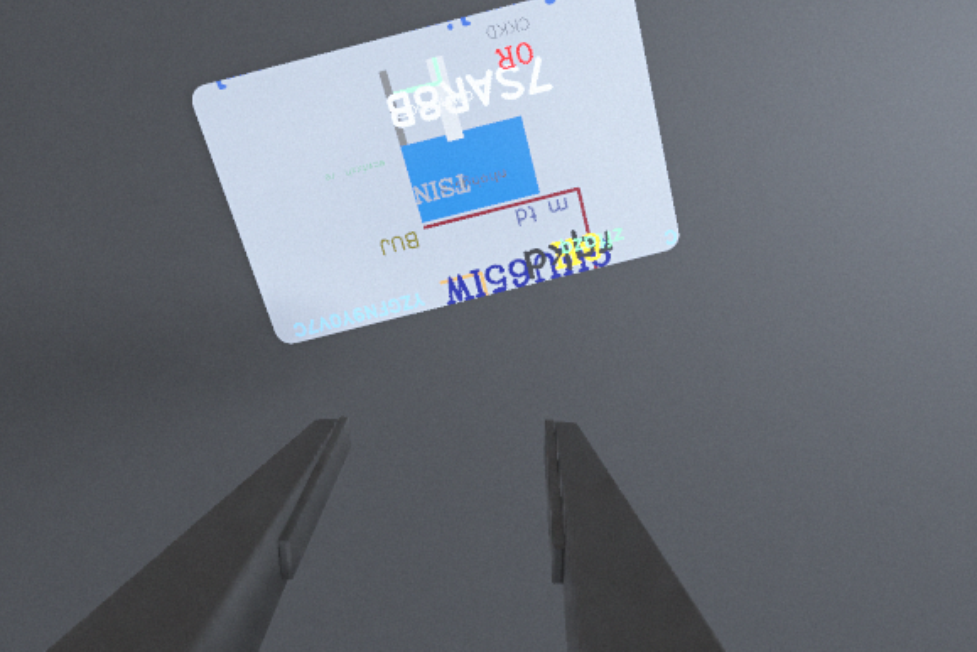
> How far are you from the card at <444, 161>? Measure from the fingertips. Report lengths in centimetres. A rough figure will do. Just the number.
6
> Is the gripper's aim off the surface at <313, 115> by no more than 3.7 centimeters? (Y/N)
N
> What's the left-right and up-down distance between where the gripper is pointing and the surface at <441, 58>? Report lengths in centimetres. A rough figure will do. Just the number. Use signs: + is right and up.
+0, +5
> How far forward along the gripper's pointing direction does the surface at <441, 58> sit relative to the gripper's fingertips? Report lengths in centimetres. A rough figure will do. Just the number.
5
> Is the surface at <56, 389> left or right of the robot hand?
left
